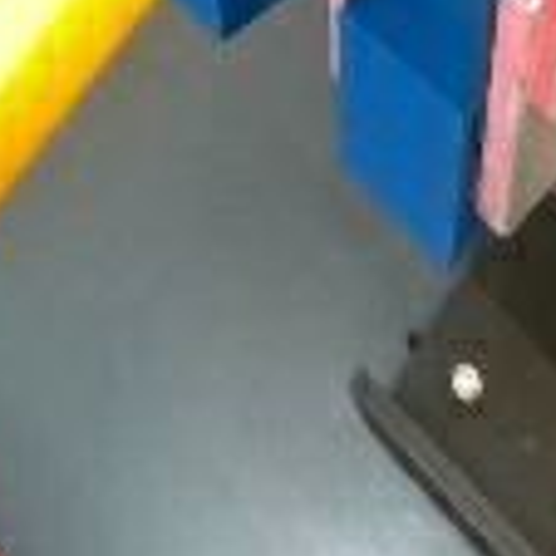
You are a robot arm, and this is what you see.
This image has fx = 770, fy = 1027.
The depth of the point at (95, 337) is 327 mm.
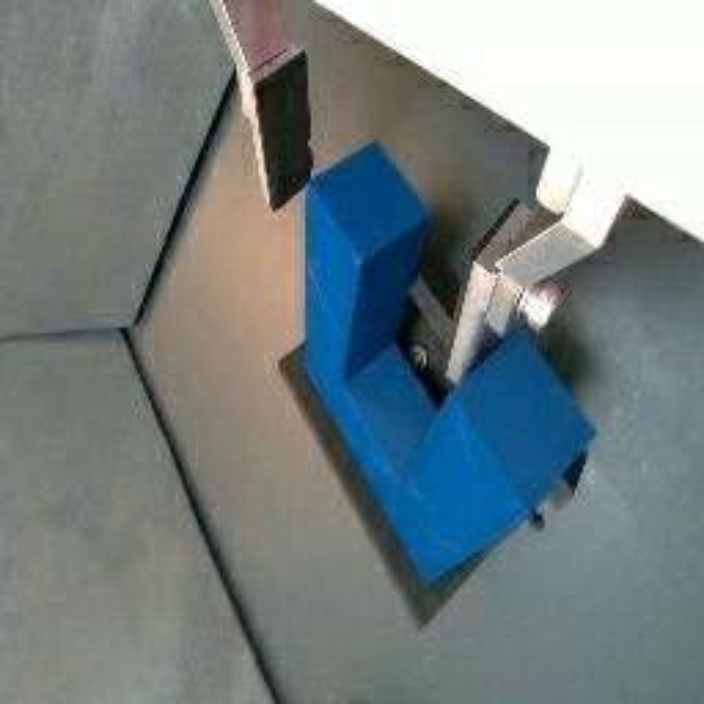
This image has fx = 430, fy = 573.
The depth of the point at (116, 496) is 327 mm.
